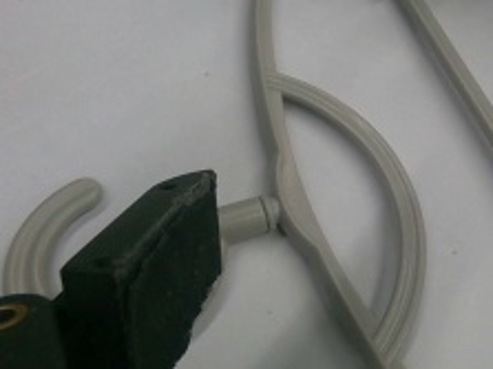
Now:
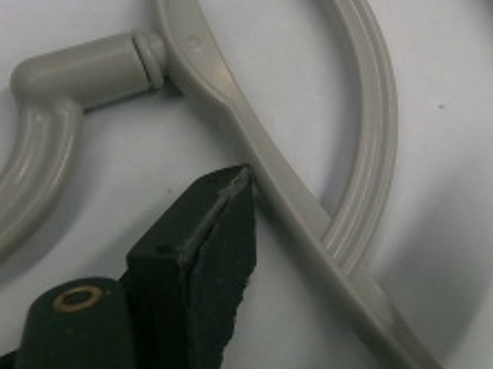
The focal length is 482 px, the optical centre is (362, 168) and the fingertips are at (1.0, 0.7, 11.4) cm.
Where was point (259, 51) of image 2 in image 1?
[335, 208]
